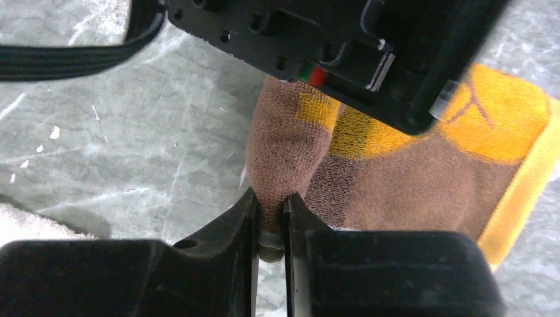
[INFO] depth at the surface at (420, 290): 3 centimetres
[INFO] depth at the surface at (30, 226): 14 centimetres
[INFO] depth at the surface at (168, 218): 16 centimetres
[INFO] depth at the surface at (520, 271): 22 centimetres
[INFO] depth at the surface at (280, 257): 13 centimetres
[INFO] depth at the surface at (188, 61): 16 centimetres
